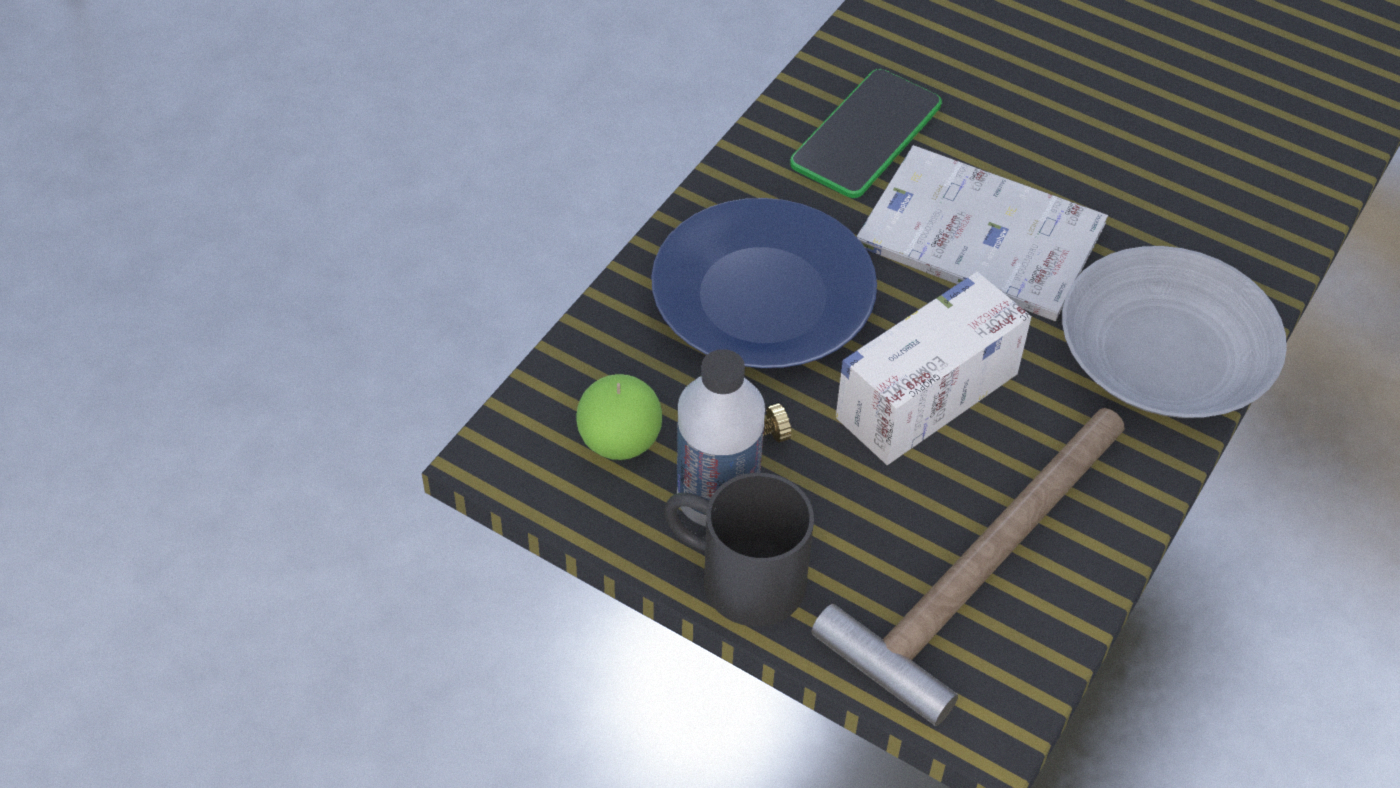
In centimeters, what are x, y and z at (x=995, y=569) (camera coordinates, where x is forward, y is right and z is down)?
(139.5, 21.7, 12.9)

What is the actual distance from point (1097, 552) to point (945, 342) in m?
0.19

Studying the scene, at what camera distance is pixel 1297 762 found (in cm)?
222.3

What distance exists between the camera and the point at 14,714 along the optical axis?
87.84 inches

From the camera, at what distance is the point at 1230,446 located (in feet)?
8.21

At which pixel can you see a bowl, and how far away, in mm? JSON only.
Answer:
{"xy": [1174, 331], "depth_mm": 1544}

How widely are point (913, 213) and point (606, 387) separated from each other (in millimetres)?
344

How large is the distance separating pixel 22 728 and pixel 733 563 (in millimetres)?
1250

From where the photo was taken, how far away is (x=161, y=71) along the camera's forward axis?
2907mm

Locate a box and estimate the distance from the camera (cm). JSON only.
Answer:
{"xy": [931, 367], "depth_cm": 142.7}

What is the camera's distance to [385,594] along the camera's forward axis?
2.34 metres

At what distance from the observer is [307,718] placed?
7.332 ft

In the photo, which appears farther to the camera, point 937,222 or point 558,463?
point 937,222

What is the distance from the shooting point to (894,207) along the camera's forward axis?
5.298 feet

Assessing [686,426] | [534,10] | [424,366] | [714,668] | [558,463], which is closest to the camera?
[686,426]

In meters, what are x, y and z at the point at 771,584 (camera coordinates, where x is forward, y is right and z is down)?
(1.328, 0.050, 0.133)

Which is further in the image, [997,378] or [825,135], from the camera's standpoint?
[825,135]

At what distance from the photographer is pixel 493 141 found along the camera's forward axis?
2.83 meters

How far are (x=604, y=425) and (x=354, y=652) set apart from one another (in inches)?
38.66
